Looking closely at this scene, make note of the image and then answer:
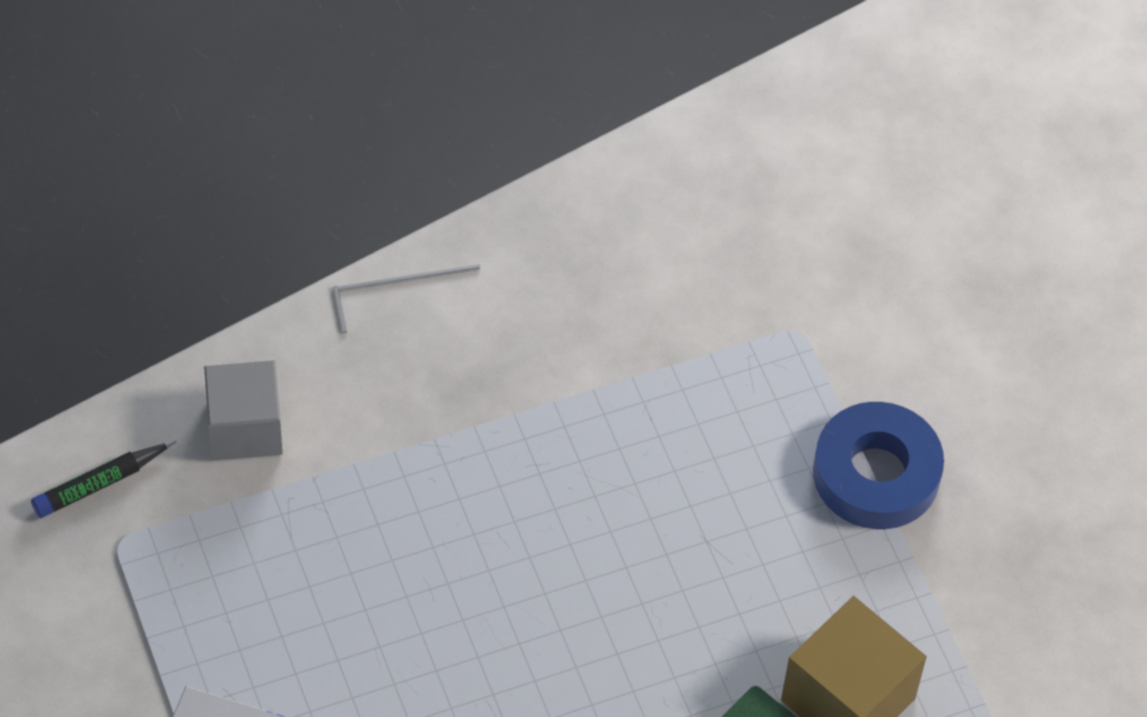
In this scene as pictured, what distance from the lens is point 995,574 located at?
1.906 m

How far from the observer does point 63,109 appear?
3062 mm

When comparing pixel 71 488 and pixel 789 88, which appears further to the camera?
pixel 789 88

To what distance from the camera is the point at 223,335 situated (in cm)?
196.9

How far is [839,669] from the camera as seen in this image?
5.945 ft

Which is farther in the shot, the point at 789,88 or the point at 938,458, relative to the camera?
the point at 789,88

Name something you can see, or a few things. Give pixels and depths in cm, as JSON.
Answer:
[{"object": "marker", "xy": [95, 479], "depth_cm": 190.4}, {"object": "cube", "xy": [853, 668], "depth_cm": 181.3}]

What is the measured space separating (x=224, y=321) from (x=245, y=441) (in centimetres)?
105.1

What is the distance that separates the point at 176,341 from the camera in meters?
2.941

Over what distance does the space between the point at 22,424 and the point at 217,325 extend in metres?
0.184

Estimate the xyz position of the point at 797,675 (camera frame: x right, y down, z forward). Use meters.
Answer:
(0.117, 0.165, 1.822)

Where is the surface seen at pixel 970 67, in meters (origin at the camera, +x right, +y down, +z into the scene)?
(0.236, -0.173, 2.086)

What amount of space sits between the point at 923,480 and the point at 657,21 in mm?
1284

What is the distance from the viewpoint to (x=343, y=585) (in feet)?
6.185

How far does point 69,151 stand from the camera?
303.9cm

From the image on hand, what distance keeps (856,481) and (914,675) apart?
0.131 m

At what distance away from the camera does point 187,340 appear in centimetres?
294.2
